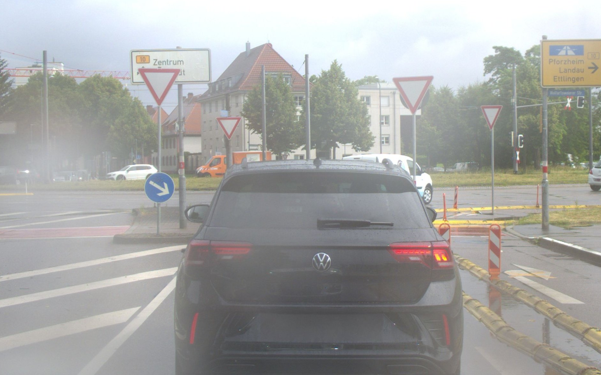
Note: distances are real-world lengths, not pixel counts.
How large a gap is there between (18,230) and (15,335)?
1804 cm

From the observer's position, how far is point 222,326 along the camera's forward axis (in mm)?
6300

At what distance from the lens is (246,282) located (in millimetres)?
6269

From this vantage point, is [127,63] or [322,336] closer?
[322,336]

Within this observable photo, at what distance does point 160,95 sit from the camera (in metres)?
21.3

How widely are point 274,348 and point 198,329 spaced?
46 centimetres

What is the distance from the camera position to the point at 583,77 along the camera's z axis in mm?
25355

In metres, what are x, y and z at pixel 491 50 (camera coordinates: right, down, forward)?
(3.65, -2.61, 20.97)

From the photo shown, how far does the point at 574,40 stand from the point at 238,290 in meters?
20.6

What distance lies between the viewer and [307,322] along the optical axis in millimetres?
6139

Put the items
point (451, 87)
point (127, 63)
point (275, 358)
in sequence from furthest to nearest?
point (127, 63) → point (451, 87) → point (275, 358)

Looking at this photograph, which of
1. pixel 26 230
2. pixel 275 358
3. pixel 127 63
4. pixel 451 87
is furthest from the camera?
pixel 26 230

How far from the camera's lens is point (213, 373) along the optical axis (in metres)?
6.23

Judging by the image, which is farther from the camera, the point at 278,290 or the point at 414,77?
the point at 414,77

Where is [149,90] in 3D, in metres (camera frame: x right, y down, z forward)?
(-2.90, -1.85, 21.14)

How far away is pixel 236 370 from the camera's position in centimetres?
622

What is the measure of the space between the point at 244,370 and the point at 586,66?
20.7m

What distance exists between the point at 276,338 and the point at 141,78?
19.6 meters

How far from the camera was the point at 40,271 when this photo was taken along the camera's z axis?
53.2 ft

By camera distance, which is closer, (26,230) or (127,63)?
(127,63)

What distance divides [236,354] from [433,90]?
15.6 m

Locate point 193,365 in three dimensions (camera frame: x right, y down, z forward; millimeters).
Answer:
(-606, 1005, 6234)

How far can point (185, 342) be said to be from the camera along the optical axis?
627 cm
